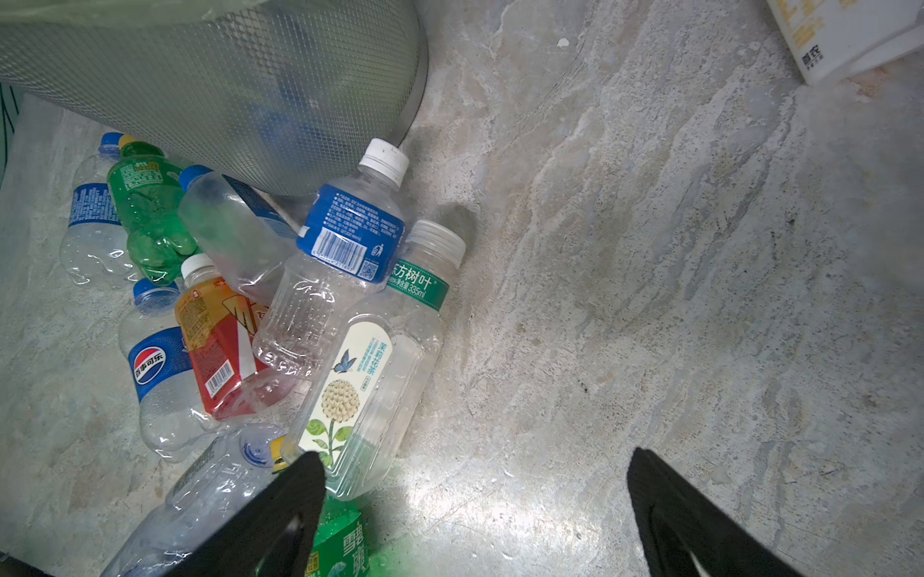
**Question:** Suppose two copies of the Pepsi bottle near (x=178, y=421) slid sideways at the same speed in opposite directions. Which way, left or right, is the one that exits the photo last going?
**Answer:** right

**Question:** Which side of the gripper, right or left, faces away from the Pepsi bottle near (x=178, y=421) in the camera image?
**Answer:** right

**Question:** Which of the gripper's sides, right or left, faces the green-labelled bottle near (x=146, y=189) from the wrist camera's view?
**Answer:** left

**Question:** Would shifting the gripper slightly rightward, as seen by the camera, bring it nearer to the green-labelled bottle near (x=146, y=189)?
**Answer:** no

